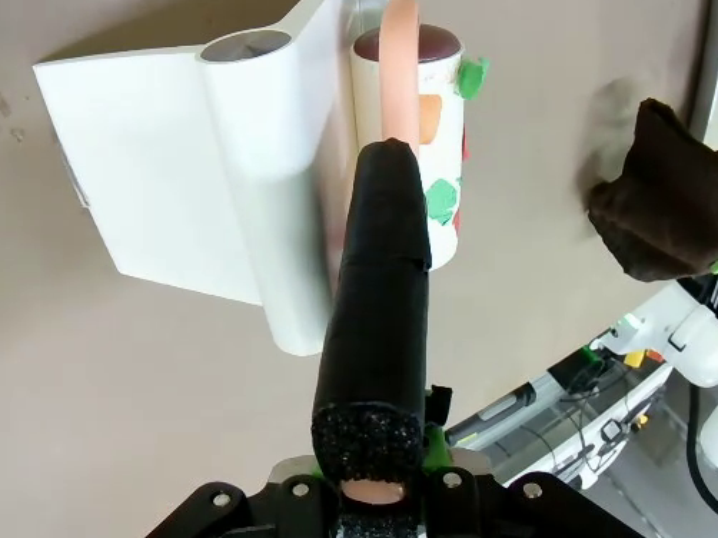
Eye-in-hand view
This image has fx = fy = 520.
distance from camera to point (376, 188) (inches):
5.0
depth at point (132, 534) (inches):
14.3
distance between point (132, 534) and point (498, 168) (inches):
15.6
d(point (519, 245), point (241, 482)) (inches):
11.1
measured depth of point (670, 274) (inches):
13.2
